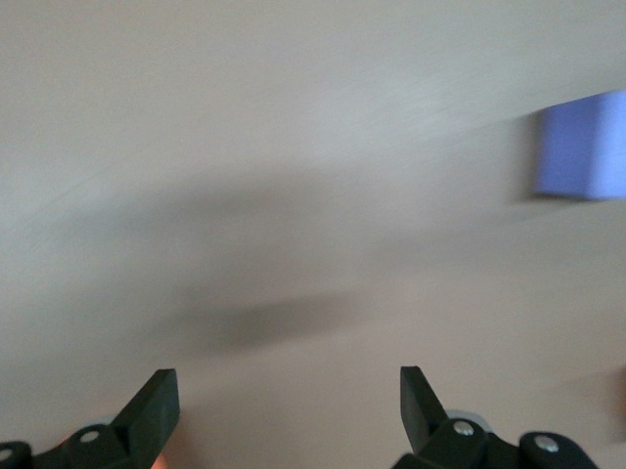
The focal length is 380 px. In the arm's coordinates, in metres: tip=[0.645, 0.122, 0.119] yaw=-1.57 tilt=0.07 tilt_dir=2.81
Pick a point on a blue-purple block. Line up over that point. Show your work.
Blue-purple block: at (583, 139)
Where the gripper would land: (302, 284)
Error right in the picture ≈ 0.177 m
Error up in the picture ≈ 0.103 m
Picture right, in the arm's axes = (cos(yaw), sin(yaw)) = (cos(-1.57), sin(-1.57)) = (0.001, -1.000)
Picture up, in the arm's axes = (-sin(yaw), cos(yaw)) = (1.000, 0.001)
Move = error right × picture right + error up × picture up = 0.177 × (0.001, -1.000) + 0.103 × (1.000, 0.001) = (0.103, -0.177) m
New position = tip + move = (0.645, 0.122) + (0.103, -0.177) = (0.748, -0.055) m
Distance to move = √(0.103² + (-0.177)²) = 0.205 m
Already lined up (within 0.02 m)? 0.205 ≥ 0.02, so no
